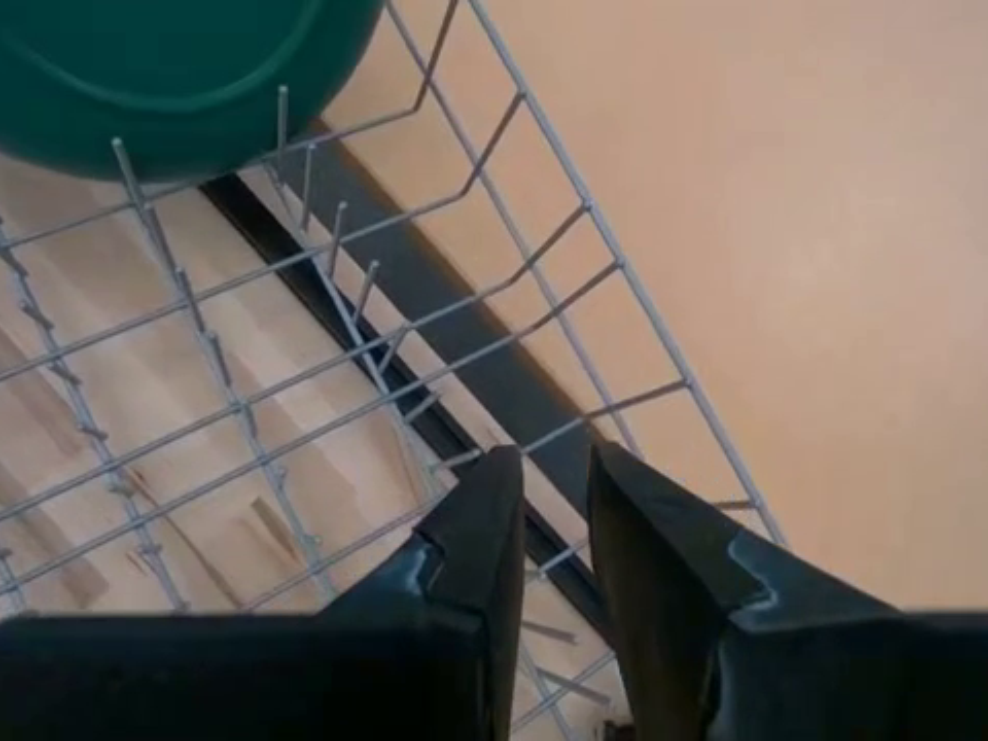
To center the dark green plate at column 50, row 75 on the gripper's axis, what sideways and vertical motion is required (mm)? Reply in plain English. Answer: 189 mm to the left and 74 mm up in the tool frame.
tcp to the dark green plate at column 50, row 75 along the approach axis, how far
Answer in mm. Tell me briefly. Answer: Approximately 201 mm.
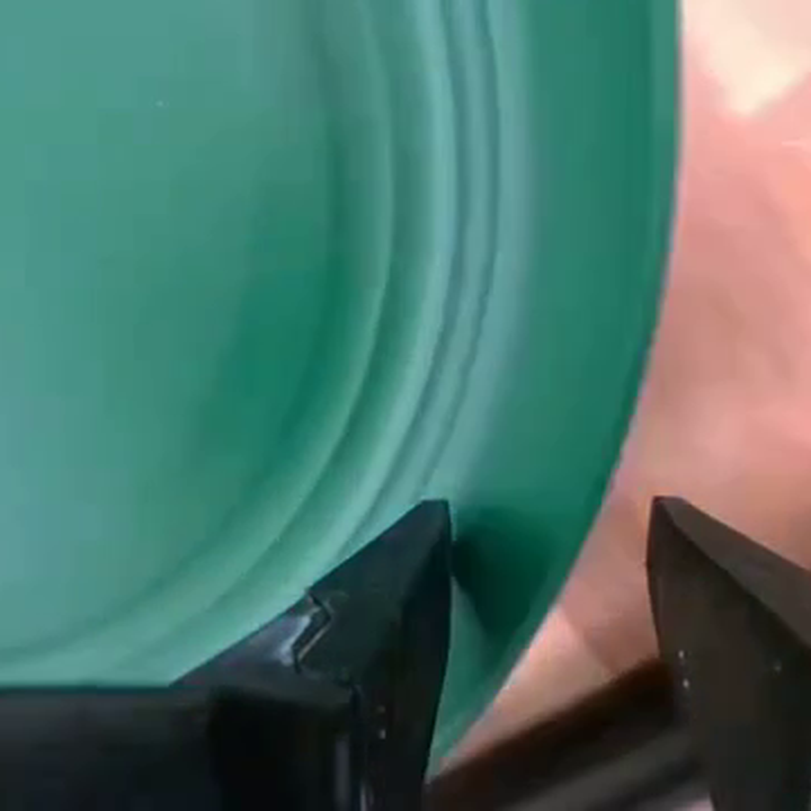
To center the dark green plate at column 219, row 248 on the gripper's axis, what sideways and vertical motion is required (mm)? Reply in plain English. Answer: 58 mm to the left and 37 mm up in the tool frame.
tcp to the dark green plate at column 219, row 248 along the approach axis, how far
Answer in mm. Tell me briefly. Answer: Approximately 33 mm.
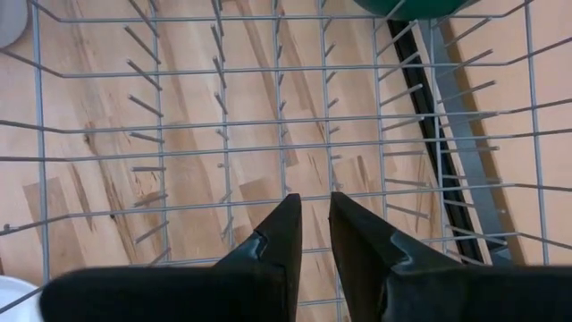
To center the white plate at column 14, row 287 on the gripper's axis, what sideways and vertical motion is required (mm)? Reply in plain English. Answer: 345 mm to the left and 216 mm down in the tool frame.
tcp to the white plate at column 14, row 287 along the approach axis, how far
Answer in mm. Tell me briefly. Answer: Approximately 185 mm.
